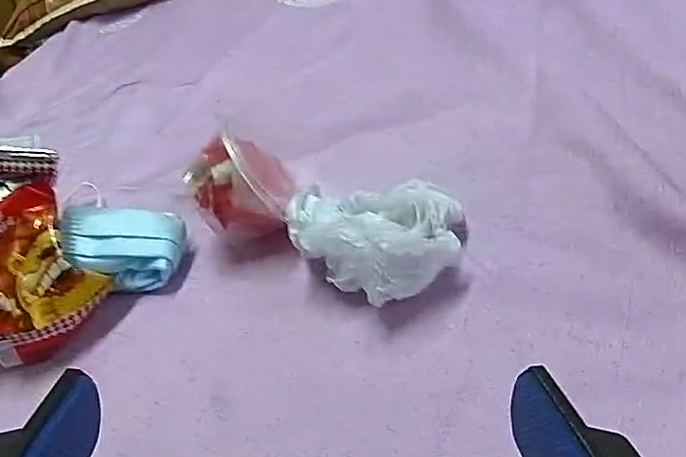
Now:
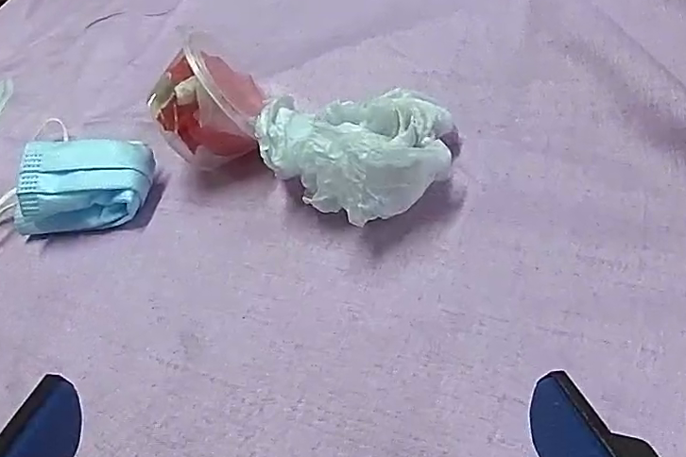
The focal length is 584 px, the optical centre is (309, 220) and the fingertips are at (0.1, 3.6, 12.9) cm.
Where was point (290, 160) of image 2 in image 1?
[316, 243]
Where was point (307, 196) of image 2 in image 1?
[330, 276]
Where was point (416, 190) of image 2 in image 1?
[428, 275]
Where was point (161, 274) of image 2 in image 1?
[192, 337]
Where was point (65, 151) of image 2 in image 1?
[102, 218]
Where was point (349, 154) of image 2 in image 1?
[372, 243]
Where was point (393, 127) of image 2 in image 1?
[410, 218]
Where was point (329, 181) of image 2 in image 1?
[352, 266]
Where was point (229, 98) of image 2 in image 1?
[260, 181]
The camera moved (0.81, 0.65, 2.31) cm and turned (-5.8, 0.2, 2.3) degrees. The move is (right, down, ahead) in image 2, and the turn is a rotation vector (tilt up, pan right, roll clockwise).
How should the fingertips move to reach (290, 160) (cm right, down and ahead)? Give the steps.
In image 1: (316, 243)
Lens distortion: small
With the camera's turn undone = (316, 243) rotated by (5.8, -0.2, -2.3) degrees = (314, 184)
Shift in x = 314 - 290 = 24 px
Pixels from centre = 314 - 309 = 5 px
Depth = (focal length * move right - pixels from centre * move ahead) / shift = (584 * 0.81 - 5 * 2.31) / 24 = (473.04 - 11.55) / 24 = 461.49 / 24 = 19.2 cm
Right of the camera = (x - centre x) * depth / focal length = (290 - 309) * 19.2 / 584 = -0.6 cm
Down from the camera = (y - centre y) * depth / focal length = (160 - 220) * 19.2 / 584 = -2.0 cm
Offset = (right, down, depth) - fingertips = (-0.6, -2.0, 19.2) - (0.1, 3.6, 12.9) = (-0.7, -5.6, 6.3) cm
Between the fingers? no
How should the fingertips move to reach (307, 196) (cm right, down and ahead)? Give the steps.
In image 1: (330, 276)
Lens distortion: small
With the camera's turn undone = (330, 276) rotated by (5.8, -0.2, -2.3) degrees = (329, 216)
Shift in x = 329 - 307 = 22 px
Pixels from centre = 329 - 309 = 20 px
Depth = (focal length * move right - pixels from centre * move ahead) / shift = (584 * 0.81 - 20 * 2.31) / 22 = (473.04 - 46.2) / 22 = 426.84 / 22 = 19.4 cm
Right of the camera = (x - centre x) * depth / focal length = (307 - 309) * 19.4 / 584 = -0.1 cm
Down from the camera = (y - centre y) * depth / focal length = (196 - 220) * 19.4 / 584 = -0.8 cm
Offset = (right, down, depth) - fingertips = (-0.1, -0.8, 19.4) - (0.1, 3.6, 12.9) = (-0.2, -4.4, 6.5) cm
Between the fingers? no
